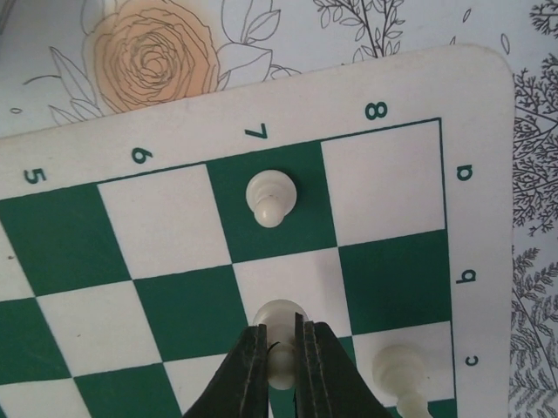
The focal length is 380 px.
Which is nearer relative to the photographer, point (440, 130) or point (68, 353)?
point (440, 130)

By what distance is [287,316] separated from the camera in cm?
9.8

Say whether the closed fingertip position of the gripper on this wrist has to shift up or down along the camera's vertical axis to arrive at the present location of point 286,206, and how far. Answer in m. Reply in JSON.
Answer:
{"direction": "up", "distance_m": 0.035}

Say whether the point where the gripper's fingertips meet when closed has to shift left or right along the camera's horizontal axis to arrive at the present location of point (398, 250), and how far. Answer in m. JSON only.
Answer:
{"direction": "right", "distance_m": 0.039}

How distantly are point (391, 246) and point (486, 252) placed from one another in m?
0.03

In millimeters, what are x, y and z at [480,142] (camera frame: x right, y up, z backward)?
(63, 21, -115)

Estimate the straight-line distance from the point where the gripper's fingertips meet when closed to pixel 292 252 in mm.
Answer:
39

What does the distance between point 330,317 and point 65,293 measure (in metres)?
0.10

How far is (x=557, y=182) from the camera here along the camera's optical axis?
0.394 feet

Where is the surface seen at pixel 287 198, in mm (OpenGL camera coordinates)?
(3, 3, -116)

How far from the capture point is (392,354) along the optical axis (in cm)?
13.8

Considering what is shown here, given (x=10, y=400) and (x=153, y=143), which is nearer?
(x=153, y=143)

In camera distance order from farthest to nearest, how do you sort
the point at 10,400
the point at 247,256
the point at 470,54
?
the point at 10,400 → the point at 247,256 → the point at 470,54

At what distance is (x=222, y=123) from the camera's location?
0.12m

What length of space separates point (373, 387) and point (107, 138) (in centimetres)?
13.3

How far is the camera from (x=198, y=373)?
14.6cm

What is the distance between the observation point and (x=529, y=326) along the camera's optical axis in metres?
0.14

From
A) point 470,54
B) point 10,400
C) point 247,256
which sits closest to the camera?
point 470,54

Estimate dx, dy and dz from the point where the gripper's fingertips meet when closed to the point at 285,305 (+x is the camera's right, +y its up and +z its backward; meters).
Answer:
(0.000, 0.009, -0.007)

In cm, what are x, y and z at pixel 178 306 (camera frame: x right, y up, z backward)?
(-3.7, -3.6, -13.6)

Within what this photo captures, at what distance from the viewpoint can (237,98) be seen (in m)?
0.11

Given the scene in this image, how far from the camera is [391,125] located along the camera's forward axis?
114 millimetres

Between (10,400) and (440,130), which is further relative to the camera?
(10,400)

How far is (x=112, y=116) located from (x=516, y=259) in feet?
0.47

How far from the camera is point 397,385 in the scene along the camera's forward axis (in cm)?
13.4

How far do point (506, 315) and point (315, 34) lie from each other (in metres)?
0.12
